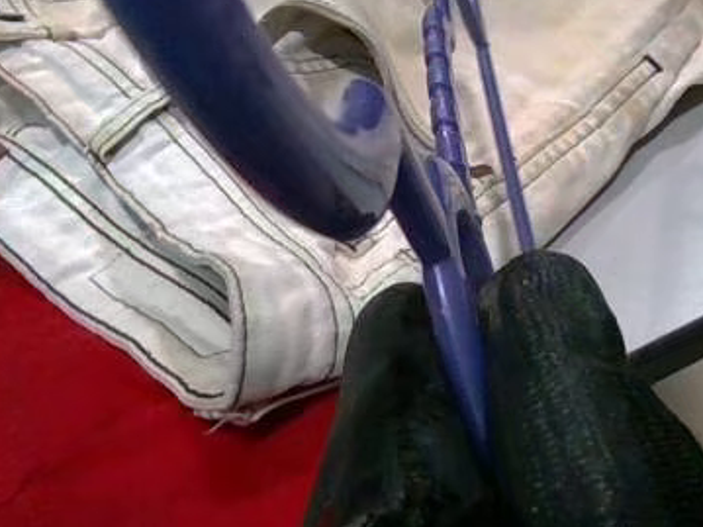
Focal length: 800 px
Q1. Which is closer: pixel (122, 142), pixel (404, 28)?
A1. pixel (122, 142)

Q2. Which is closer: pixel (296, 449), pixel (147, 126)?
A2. pixel (296, 449)

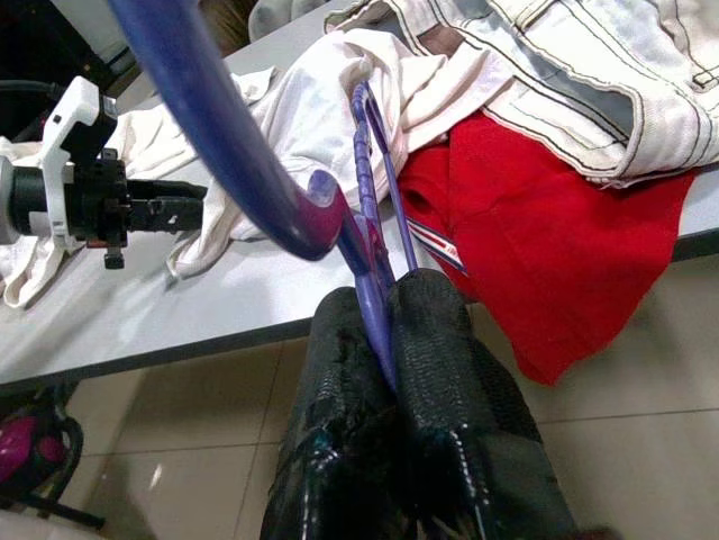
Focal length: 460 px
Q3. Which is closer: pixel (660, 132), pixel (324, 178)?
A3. pixel (324, 178)

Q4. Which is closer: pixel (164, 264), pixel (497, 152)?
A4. pixel (497, 152)

